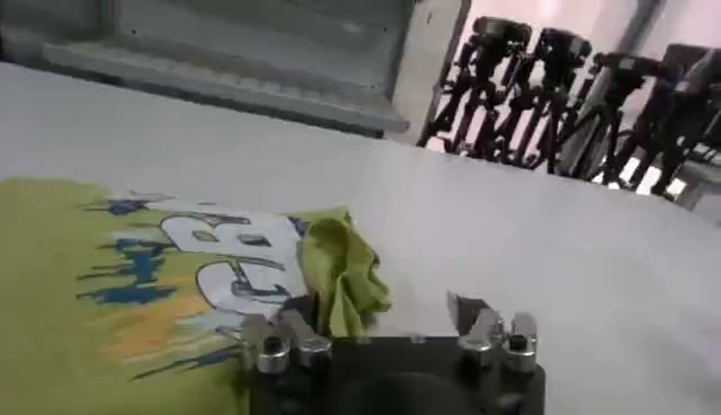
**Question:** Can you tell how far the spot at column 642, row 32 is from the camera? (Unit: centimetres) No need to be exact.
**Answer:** ~163 cm

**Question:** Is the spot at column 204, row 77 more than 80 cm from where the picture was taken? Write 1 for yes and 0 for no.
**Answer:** 1

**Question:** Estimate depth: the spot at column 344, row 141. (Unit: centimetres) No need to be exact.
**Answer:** ~55 cm

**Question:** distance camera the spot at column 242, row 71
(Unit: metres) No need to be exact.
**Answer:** ~1.09 m

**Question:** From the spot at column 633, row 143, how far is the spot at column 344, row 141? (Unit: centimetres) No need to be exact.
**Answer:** ~124 cm

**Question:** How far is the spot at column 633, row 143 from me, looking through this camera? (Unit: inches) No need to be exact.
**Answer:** ~51 in

